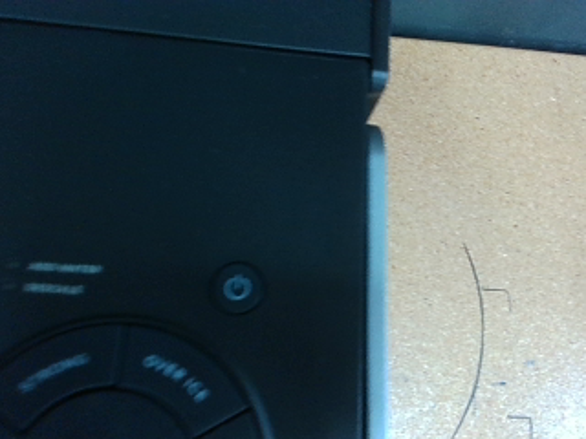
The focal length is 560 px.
Camera-to-pixel (295,66) range? Answer in mm.

The range from the camera to pixel (295,66) is 149 millimeters.

need distance pixel (295,66) to pixel (112,282)
Answer in mm.

The estimated distance from pixel (112,282) to pixel (295,66) is 72 millimeters.

I'd like the distance from the camera to pixel (94,372). Answer in mm.

The range from the camera to pixel (94,372) is 119 millimeters.

What is the distance between the camera and pixel (112,282)? Answer in mm.

The z-distance from the camera to pixel (112,282) is 126 millimeters.

Work out how far pixel (315,396) is from the camera's viewpoint. Answer in mm.

Looking through the camera, pixel (315,396) is about 124 millimeters away.

Can you tell how far pixel (409,172) is from the camera? Answer in mm.

From the viewpoint of this photo, pixel (409,172) is 483 millimeters away.

